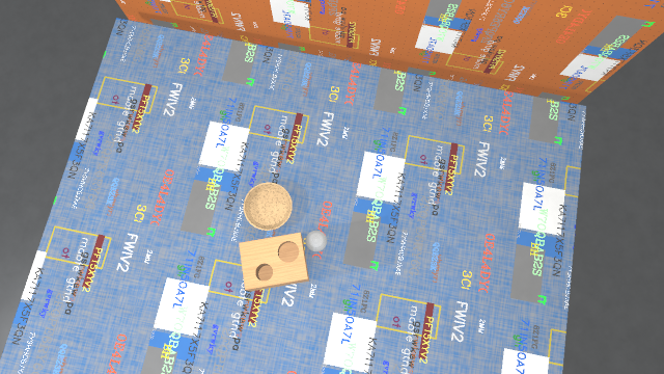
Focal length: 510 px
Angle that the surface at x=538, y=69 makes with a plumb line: 0°
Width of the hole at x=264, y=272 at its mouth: 3 centimetres
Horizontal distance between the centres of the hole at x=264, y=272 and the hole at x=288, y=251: 6 centimetres
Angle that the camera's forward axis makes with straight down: 14°
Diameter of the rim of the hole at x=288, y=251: 4 centimetres
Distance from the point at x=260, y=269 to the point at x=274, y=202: 14 centimetres
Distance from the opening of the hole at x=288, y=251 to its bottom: 2 centimetres
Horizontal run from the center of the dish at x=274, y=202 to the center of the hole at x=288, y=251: 11 centimetres
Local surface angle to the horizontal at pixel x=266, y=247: 0°
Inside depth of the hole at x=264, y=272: 4 centimetres
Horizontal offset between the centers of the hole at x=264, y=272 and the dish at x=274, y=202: 14 centimetres
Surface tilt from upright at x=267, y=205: 90°
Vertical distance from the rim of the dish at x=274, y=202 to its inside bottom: 1 centimetre
